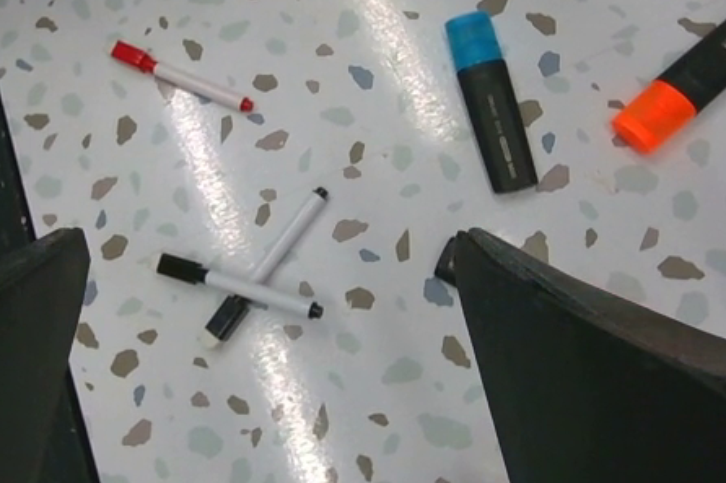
[request] Does the end effector need a leftward or rightward shift to align with the blue-capped black marker at (482, 75)? Tell me briefly.
[reply] Pretty sure it's right.
[request] right of the claw: the orange highlighter at (686, 88)?
[reply] Yes.
[request] Along the tool's pointing axis, how far past the tip is the blue-capped black marker at (482, 75)? No need to be exact. Tell me briefly.
[reply] Estimated 19 centimeters.
[request] Estimate how much forward motion is left before the fingertips come level with the orange highlighter at (686, 88). No need to be exact. Tell me briefly.
[reply] 16 centimeters in the pointing direction.
